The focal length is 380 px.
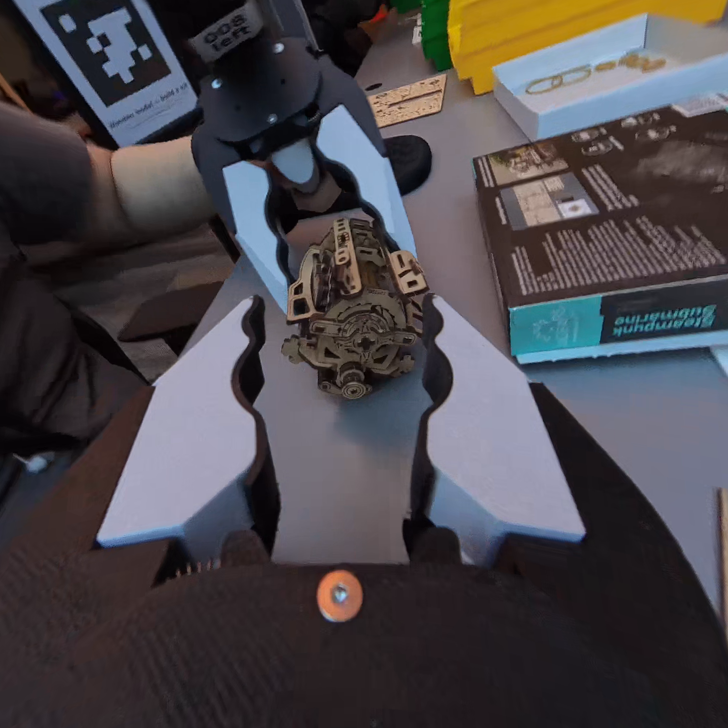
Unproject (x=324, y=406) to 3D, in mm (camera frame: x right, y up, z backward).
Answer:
(-25, -24, -236)

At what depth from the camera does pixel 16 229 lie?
34.8 cm

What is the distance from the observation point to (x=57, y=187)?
13.80 inches

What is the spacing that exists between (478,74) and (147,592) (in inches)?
23.67

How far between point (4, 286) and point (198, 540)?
0.36 metres

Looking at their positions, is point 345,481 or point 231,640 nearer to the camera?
point 231,640

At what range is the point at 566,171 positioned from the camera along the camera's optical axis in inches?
9.87

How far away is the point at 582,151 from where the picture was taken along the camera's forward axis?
0.26m

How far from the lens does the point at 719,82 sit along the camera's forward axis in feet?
1.02

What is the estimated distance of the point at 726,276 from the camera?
166 millimetres

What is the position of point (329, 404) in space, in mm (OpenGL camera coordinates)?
(-22, -23, -235)

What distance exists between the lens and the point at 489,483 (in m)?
0.07

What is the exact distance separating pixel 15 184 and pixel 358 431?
1.264ft

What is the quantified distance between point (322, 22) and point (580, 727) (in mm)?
1161

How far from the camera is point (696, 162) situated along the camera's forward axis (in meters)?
0.22

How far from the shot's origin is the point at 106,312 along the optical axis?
1.91m

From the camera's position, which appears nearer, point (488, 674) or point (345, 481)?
point (488, 674)

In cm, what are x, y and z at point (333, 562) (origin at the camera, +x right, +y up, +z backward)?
(-1.4, -8.7, -18.0)

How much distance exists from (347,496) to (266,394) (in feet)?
0.30

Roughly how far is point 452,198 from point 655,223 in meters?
0.18
